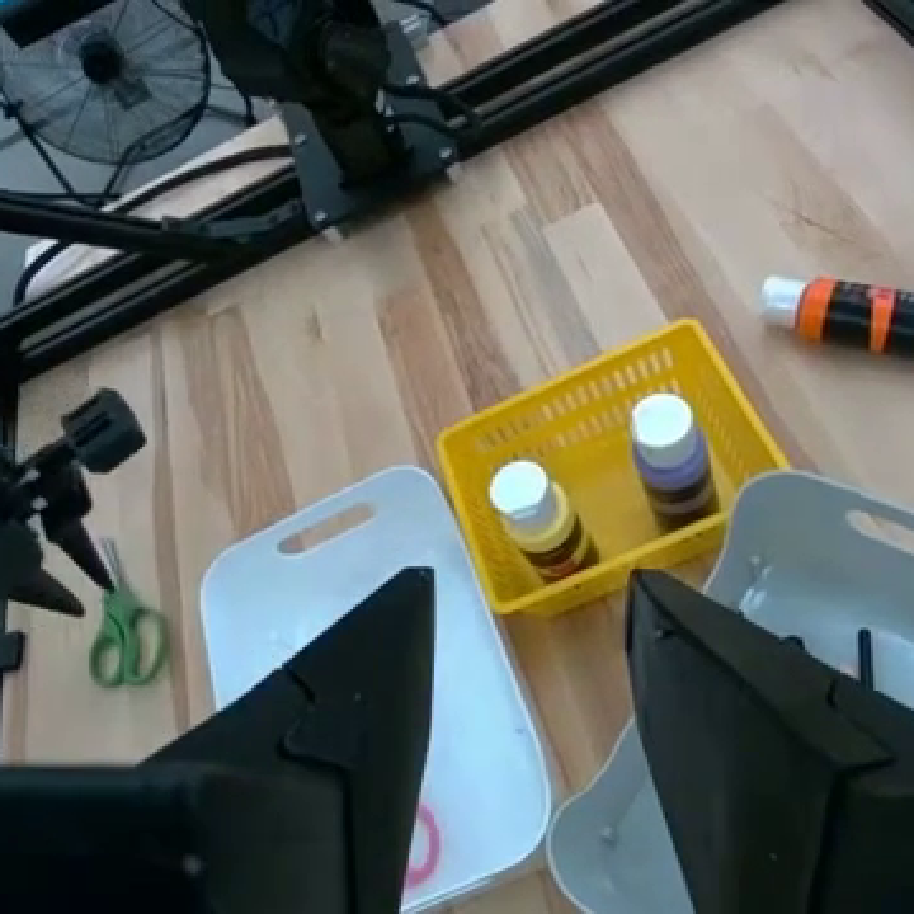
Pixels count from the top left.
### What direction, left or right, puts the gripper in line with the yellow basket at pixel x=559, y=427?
The yellow basket at pixel x=559, y=427? right.

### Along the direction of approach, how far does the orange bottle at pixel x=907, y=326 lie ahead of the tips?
32.3 cm in the pointing direction.

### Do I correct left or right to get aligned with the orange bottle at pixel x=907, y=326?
That's right.

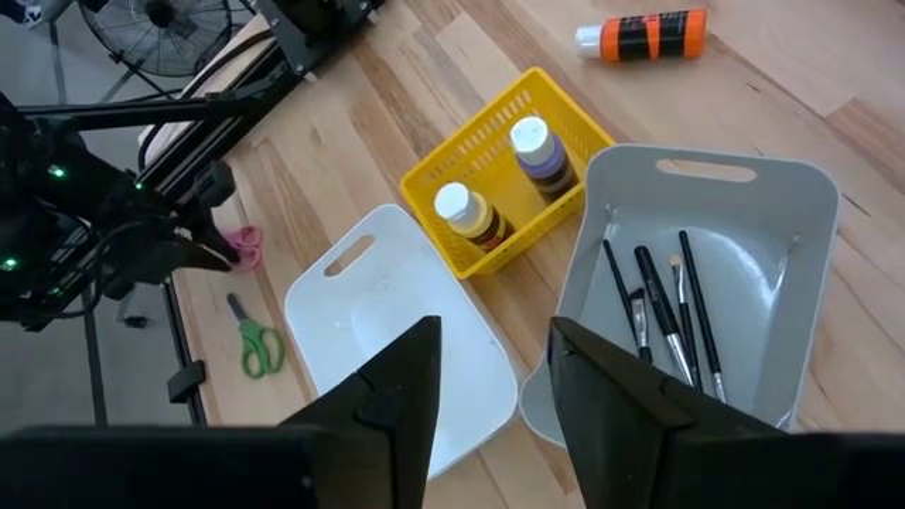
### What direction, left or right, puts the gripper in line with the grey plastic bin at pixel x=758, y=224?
The grey plastic bin at pixel x=758, y=224? right.

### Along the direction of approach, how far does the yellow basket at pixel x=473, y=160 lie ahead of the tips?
32.7 cm in the pointing direction.

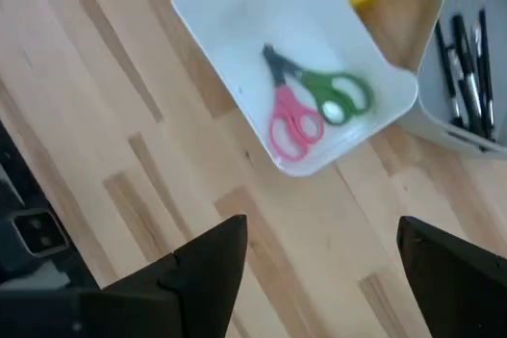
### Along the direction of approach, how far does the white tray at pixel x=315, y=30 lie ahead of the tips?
27.0 cm in the pointing direction.

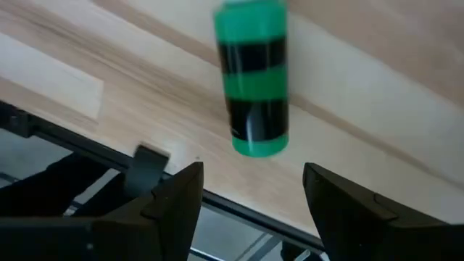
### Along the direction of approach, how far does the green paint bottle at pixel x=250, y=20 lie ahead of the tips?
1.2 cm in the pointing direction.

